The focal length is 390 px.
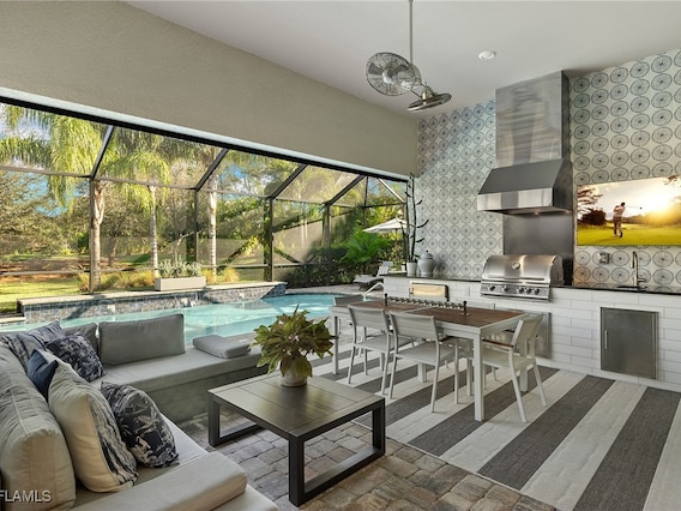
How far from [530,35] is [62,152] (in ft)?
25.2

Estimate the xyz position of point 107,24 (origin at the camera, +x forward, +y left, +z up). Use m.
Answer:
(3.18, 1.87, 1.85)

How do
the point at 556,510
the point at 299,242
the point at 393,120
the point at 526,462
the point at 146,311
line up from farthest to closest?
the point at 299,242 > the point at 146,311 > the point at 393,120 > the point at 526,462 > the point at 556,510

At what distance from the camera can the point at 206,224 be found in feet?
30.2

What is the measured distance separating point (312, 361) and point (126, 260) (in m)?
5.96

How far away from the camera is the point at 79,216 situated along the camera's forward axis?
26.1 ft

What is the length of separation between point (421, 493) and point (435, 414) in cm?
98

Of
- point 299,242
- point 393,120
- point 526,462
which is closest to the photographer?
point 526,462

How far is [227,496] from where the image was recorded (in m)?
1.38

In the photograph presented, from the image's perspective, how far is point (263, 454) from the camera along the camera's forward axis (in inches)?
97.8

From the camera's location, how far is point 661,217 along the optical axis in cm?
387

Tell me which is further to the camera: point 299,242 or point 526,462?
point 299,242

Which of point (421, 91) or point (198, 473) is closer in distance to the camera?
point (198, 473)

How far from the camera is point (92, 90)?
3.13 meters

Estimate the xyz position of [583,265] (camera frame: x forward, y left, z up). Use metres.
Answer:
(4.48, -2.87, -0.12)

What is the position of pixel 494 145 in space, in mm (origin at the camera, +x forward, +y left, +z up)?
(5251, -2118, 1504)

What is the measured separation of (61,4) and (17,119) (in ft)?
15.4

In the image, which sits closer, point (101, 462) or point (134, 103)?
point (101, 462)

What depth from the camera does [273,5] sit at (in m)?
3.23

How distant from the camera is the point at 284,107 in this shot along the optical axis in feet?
14.4

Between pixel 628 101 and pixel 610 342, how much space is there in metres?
2.62

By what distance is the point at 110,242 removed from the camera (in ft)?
27.3

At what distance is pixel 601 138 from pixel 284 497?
4765 millimetres
